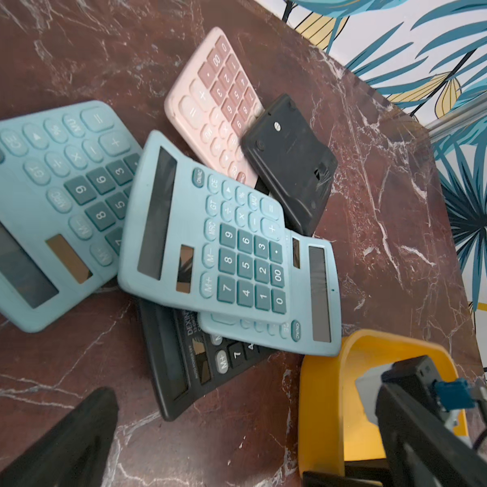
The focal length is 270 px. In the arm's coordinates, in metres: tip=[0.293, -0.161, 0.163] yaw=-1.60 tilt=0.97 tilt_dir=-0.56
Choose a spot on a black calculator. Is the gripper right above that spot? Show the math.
Black calculator: at (177, 367)
Spot straight below the gripper: (147, 370)
Offset right in the image ≈ 0.024 m
Offset up in the image ≈ 0.001 m
Image right, in the arm's axes = (cos(yaw), sin(yaw)) = (cos(-1.60), sin(-1.60)) = (-0.029, -1.000)
Image up, in the arm's axes = (-sin(yaw), cos(yaw)) = (1.000, -0.029)
Move = offset right × image right + offset up × image up = 0.024 × (-0.029, -1.000) + 0.001 × (1.000, -0.029) = (0.000, -0.024) m
Goal = tip + move = (0.293, -0.161) + (0.000, -0.024) = (0.293, -0.185) m
Length of the move = √(0.000² + (-0.024)²) = 0.024 m
Lined up (within 0.02 m)? 0.024 ≥ 0.02, so no
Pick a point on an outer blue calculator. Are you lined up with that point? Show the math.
Outer blue calculator: at (4, 202)
Spot straight below the gripper: (147, 370)
Offset right in the image ≈ -0.093 m
Offset up in the image ≈ 0.093 m
Image right, in the arm's axes = (cos(yaw), sin(yaw)) = (cos(-1.60), sin(-1.60)) = (-0.029, -1.000)
Image up, in the arm's axes = (-sin(yaw), cos(yaw)) = (1.000, -0.029)
Move = offset right × image right + offset up × image up = -0.093 × (-0.029, -1.000) + 0.093 × (1.000, -0.029) = (0.096, 0.090) m
Goal = tip + move = (0.293, -0.161) + (0.096, 0.090) = (0.389, -0.071) m
Length of the move = √(0.096² + 0.090²) = 0.132 m
Lined up (within 0.02 m)? 0.132 ≥ 0.02, so no
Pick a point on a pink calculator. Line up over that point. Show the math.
Pink calculator: at (215, 96)
Spot straight below the gripper: (147, 370)
Offset right in the image ≈ 0.031 m
Offset up in the image ≈ 0.215 m
Image right, in the arm's axes = (cos(yaw), sin(yaw)) = (cos(-1.60), sin(-1.60)) = (-0.029, -1.000)
Image up, in the arm's axes = (-sin(yaw), cos(yaw)) = (1.000, -0.029)
Move = offset right × image right + offset up × image up = 0.031 × (-0.029, -1.000) + 0.215 × (1.000, -0.029) = (0.214, -0.037) m
Goal = tip + move = (0.293, -0.161) + (0.214, -0.037) = (0.507, -0.198) m
Length of the move = √(0.214² + (-0.037)²) = 0.217 m
Already lined up (within 0.02 m)? 0.217 ≥ 0.02, so no
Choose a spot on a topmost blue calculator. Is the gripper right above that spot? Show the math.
Topmost blue calculator: at (215, 240)
Spot straight below the gripper: (147, 370)
Offset right in the image ≈ 0.038 m
Offset up in the image ≈ 0.088 m
Image right, in the arm's axes = (cos(yaw), sin(yaw)) = (cos(-1.60), sin(-1.60)) = (-0.029, -1.000)
Image up, in the arm's axes = (-sin(yaw), cos(yaw)) = (1.000, -0.029)
Move = offset right × image right + offset up × image up = 0.038 × (-0.029, -1.000) + 0.088 × (1.000, -0.029) = (0.087, -0.041) m
Goal = tip + move = (0.293, -0.161) + (0.087, -0.041) = (0.380, -0.202) m
Length of the move = √(0.087² + (-0.041)²) = 0.096 m
Lined up (within 0.02 m)? 0.096 ≥ 0.02, so no
